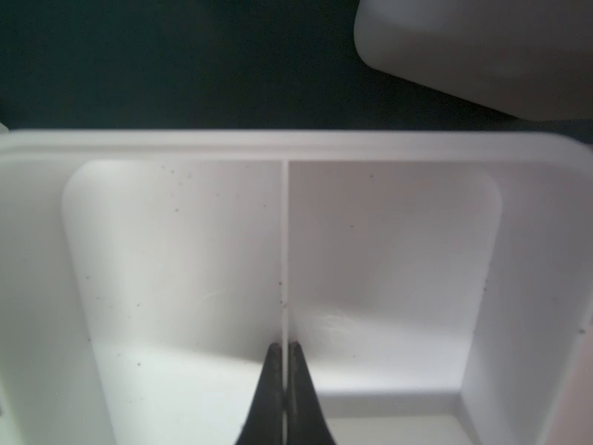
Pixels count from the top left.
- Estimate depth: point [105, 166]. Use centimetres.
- 7.8 cm
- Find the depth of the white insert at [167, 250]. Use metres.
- 0.090 m
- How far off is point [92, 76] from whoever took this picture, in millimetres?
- 159 mm
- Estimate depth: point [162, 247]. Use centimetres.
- 9.0 cm
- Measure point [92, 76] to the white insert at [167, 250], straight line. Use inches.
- 6.1 in
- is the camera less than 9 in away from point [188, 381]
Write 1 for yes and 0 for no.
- 1
